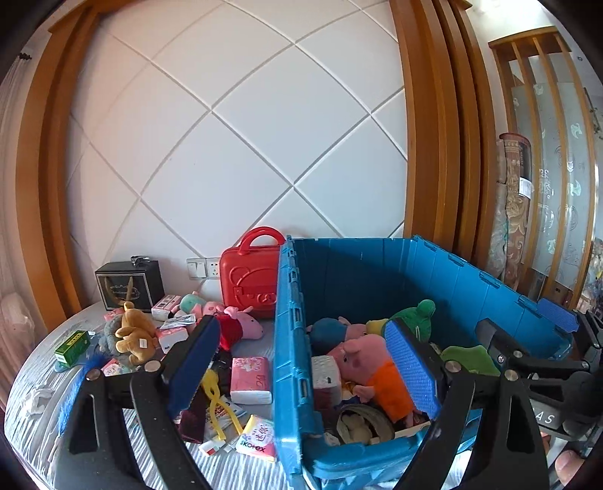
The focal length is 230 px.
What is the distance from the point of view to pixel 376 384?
1.081 ft

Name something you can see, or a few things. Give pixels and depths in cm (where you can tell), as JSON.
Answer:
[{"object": "striped bedcover", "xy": [33, 381]}, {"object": "white padded wall panel", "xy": [241, 143], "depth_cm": 70.8}, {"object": "wall socket plate", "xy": [203, 267], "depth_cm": 81.2}]

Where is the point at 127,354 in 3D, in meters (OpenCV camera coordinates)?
(-0.515, 0.293, 0.498)

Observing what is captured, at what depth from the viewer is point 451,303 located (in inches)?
17.20

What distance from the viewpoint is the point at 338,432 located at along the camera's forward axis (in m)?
0.253

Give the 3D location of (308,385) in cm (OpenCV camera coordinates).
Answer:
(0.6, 10.0, 15.9)

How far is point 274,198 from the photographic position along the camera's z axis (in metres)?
0.783

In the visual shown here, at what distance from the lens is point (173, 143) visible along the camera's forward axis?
66.5 cm

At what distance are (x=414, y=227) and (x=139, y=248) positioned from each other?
1056 millimetres

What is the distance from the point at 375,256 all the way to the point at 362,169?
352mm

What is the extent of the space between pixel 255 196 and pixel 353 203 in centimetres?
35.4

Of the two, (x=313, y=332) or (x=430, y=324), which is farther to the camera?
(x=313, y=332)

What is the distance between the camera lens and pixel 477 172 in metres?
0.693

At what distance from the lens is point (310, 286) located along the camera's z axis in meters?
0.654

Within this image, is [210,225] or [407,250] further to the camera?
[210,225]

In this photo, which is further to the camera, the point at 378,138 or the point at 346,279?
the point at 378,138

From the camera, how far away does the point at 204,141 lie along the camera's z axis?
685 millimetres

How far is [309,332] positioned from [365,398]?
0.284 meters
